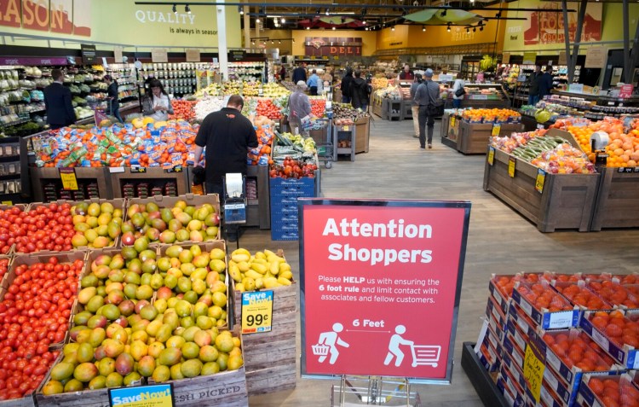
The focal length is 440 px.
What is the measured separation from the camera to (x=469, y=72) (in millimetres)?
22297

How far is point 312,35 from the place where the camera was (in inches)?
1475

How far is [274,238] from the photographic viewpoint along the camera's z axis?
215 inches

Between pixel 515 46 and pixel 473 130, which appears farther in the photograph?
pixel 515 46

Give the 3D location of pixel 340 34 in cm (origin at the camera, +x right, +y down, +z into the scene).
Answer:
(179, -1445, 3800)

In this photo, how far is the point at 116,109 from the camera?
1288 cm

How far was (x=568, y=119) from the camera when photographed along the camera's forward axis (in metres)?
7.52

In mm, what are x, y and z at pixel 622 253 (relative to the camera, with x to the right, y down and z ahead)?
(3564, 591, 5219)

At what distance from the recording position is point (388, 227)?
168 centimetres

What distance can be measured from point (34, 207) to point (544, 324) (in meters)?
3.94

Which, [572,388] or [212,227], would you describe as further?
[212,227]

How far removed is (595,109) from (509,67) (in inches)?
394

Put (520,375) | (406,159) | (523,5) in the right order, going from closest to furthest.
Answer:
(520,375)
(406,159)
(523,5)

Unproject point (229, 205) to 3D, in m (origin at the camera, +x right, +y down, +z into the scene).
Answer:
(-0.81, 0.02, 4.02)

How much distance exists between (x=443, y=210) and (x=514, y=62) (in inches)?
783

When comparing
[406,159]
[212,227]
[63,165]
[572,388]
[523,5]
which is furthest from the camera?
[523,5]

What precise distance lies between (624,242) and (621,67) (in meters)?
9.72

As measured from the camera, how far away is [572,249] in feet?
17.5

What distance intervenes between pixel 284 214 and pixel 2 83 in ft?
22.6

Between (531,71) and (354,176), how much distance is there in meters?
12.5

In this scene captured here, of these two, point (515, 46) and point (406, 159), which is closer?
point (406, 159)

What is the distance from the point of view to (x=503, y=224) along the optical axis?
239 inches

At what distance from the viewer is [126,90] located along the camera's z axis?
15.3 metres
